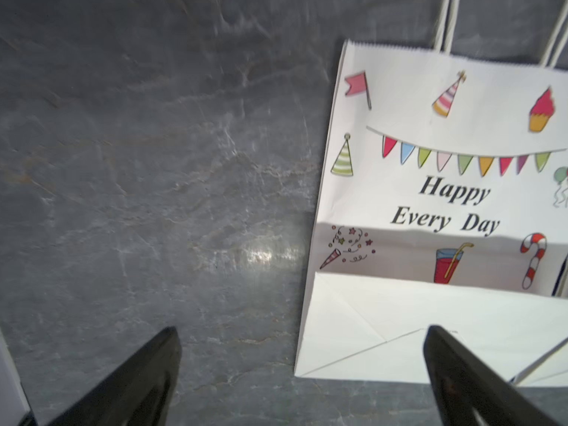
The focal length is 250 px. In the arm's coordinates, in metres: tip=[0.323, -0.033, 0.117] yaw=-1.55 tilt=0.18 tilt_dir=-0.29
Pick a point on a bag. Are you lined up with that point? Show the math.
Bag: at (471, 150)
Where the gripper would land: (289, 226)
Offset right in the image ≈ 0.134 m
Offset up in the image ≈ 0.053 m
Image right, in the arm's axes = (cos(yaw), sin(yaw)) = (cos(-1.55), sin(-1.55)) = (0.021, -1.000)
Image up, in the arm's axes = (-sin(yaw), cos(yaw)) = (1.000, 0.021)
Move = offset right * image right + offset up * image up = 0.134 * (0.021, -1.000) + 0.053 * (1.000, 0.021) = (0.056, -0.133) m
Goal = tip + move = (0.323, -0.033) + (0.056, -0.133) = (0.379, -0.166) m
Length of the move = sqrt(0.056^2 + (-0.133)^2) = 0.144 m
Lined up (within 0.02 m)? 0.144 >= 0.02, so no
